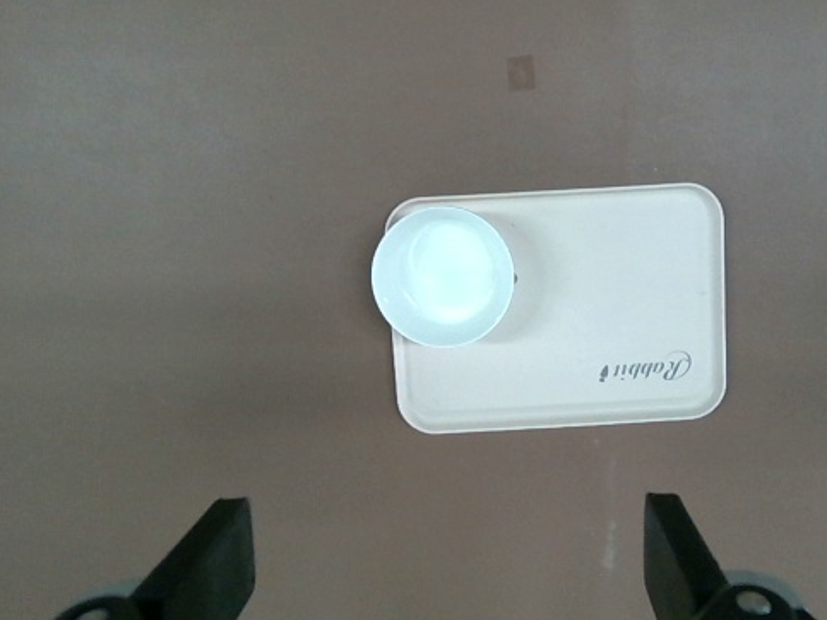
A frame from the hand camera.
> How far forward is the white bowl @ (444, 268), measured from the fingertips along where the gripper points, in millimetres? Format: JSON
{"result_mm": 430}
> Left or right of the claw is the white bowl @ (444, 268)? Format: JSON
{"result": "left"}
